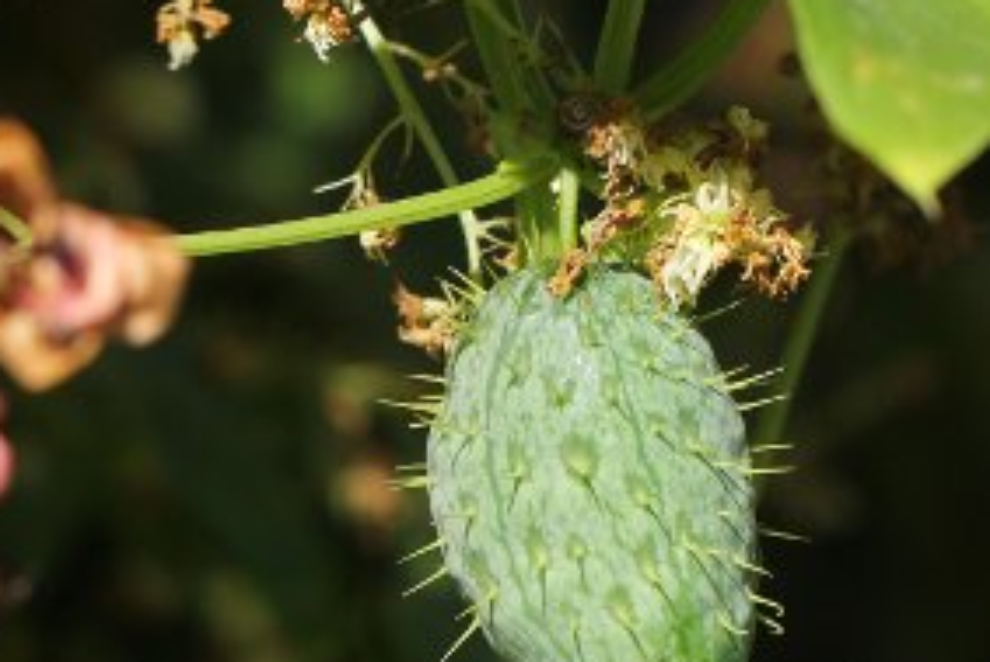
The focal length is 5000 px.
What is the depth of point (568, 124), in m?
0.485
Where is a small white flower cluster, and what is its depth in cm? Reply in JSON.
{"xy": [701, 236], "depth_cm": 48.1}
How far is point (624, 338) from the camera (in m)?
0.476
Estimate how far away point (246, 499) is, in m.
0.675
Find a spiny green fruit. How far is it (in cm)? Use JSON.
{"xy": [596, 492], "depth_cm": 47.0}
